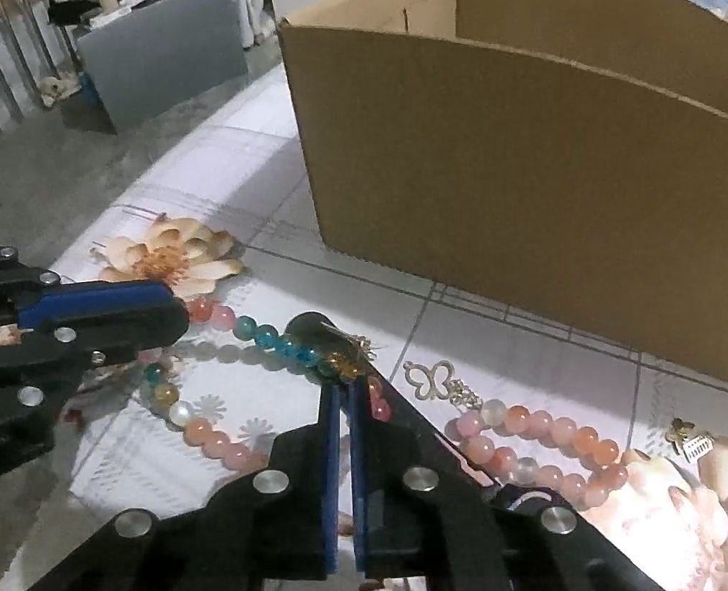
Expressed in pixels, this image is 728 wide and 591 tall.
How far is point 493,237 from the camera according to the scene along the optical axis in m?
0.161

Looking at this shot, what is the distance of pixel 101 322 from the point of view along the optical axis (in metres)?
0.124

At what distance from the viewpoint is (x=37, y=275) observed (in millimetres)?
127

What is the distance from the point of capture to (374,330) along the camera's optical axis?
0.188m

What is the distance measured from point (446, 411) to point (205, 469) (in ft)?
0.311

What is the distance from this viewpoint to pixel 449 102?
0.412 ft

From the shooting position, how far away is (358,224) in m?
0.195

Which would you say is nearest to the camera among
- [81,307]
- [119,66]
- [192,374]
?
[81,307]

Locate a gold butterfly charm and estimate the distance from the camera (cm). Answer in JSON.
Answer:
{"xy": [436, 380], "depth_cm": 17.0}

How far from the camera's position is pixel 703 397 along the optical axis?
0.147 meters

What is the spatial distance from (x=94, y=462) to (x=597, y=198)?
0.706 feet

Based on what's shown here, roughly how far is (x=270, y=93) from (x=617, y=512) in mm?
367

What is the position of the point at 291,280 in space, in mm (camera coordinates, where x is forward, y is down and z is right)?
(209, -7, -35)

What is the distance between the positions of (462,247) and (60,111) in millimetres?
2253

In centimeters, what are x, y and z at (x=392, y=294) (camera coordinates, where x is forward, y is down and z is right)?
(19.9, -0.1, 1.3)

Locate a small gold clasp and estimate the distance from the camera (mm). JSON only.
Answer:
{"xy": [692, 441], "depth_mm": 137}

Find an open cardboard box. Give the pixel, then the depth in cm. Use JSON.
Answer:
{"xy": [598, 214], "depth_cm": 12.8}

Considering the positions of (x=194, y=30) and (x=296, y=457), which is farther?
(x=194, y=30)

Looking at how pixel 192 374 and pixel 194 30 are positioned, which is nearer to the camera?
pixel 192 374

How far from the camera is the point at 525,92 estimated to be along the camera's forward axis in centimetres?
11.0
